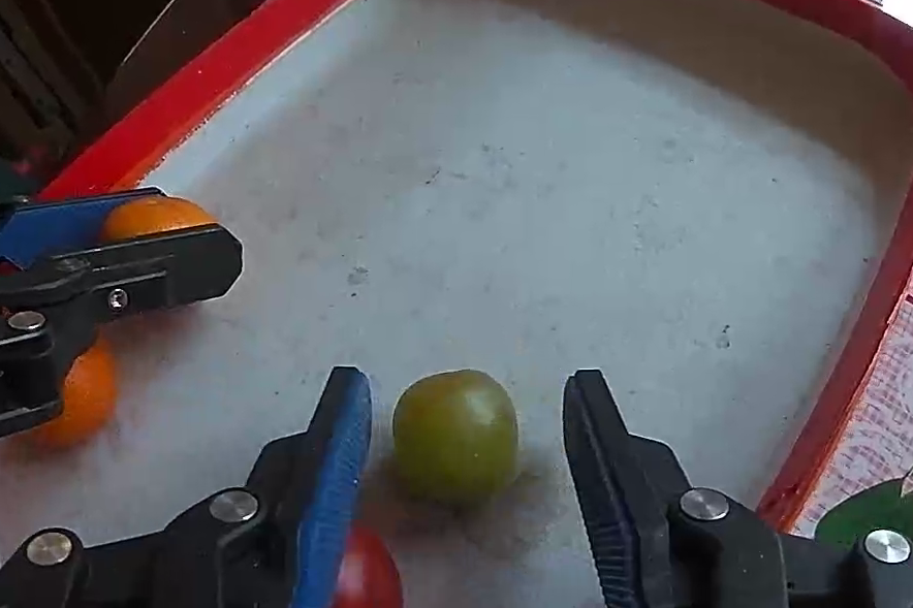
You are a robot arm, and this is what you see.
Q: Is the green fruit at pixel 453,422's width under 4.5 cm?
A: Yes.
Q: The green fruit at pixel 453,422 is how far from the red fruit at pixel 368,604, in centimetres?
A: 3.9
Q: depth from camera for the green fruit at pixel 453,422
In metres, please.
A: 0.118
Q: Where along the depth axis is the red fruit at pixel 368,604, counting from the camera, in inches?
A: 3.9
